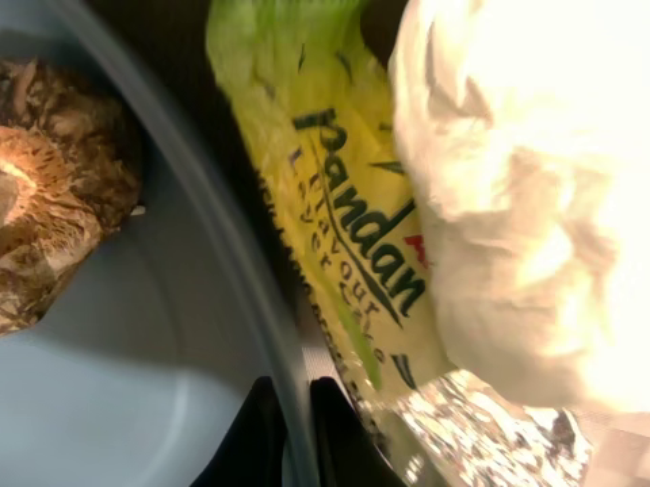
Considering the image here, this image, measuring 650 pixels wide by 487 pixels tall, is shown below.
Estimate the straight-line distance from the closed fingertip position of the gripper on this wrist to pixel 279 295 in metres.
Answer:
0.02

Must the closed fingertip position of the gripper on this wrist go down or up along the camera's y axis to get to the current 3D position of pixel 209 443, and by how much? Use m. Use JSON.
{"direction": "down", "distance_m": 0.020}

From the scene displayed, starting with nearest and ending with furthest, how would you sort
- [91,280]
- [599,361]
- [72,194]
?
1. [599,361]
2. [72,194]
3. [91,280]

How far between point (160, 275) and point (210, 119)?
40 millimetres

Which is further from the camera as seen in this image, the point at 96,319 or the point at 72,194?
the point at 96,319

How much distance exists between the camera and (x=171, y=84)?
9.8 cm

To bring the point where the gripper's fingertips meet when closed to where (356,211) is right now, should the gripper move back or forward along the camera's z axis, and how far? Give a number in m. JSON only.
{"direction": "back", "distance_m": 0.019}

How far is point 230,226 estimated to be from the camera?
100 mm

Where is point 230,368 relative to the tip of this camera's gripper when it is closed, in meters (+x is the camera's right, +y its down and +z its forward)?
(-0.017, -0.002, 0.016)

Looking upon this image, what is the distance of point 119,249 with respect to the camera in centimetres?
10.5

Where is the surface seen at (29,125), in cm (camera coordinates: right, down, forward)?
(-5.8, -2.3, 8.3)

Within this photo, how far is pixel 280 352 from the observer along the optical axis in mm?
100

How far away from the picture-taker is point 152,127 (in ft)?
0.32

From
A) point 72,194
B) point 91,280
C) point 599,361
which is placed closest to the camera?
point 599,361

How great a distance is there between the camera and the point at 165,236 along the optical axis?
0.10 meters

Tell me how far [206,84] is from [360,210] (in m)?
0.05

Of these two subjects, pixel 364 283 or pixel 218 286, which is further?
pixel 218 286

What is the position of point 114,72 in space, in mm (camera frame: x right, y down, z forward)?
(-48, -39, 96)

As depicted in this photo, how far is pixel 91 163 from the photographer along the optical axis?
8.7 cm

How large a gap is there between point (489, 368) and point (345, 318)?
0.083 feet

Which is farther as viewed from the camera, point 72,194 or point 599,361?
point 72,194

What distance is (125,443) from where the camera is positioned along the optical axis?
122 millimetres

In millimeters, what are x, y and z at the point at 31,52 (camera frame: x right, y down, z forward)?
(-67, -44, 96)

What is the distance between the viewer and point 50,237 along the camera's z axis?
8.7 centimetres

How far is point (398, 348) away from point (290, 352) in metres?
0.03
